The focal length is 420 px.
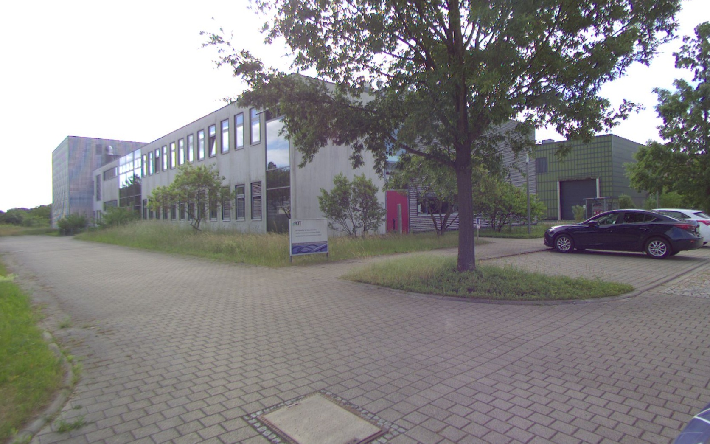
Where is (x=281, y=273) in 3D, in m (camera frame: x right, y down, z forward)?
(-1.72, 1.15, 10.00)

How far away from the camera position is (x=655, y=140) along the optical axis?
26129 mm

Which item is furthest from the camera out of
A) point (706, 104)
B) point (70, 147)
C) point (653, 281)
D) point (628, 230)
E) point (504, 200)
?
point (70, 147)

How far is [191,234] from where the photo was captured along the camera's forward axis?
2092cm

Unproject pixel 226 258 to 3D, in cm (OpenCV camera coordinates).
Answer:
(-402, 109, 1342)

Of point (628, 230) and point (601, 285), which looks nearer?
point (601, 285)

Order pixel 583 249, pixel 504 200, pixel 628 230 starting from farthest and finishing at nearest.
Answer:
pixel 504 200, pixel 583 249, pixel 628 230

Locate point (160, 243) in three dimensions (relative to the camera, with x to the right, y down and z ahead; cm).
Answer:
(-912, 97, 2009)

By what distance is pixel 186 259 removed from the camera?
1407cm

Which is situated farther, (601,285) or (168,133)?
(168,133)

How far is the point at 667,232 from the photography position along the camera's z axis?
39.2 ft

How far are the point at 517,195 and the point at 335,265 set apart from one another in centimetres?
1644

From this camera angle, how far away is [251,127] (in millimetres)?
23254

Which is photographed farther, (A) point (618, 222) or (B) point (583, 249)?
(B) point (583, 249)

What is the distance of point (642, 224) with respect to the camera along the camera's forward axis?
12.5 meters

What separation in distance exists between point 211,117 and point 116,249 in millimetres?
10669

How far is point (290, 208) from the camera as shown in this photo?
66.7 feet

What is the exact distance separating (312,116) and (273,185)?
59.6 feet

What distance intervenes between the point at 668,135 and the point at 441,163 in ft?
86.8

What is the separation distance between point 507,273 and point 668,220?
7425 mm

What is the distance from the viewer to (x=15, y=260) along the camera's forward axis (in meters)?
16.8

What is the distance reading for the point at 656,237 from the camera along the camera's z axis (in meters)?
12.2

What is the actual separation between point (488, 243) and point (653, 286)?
9.09 m
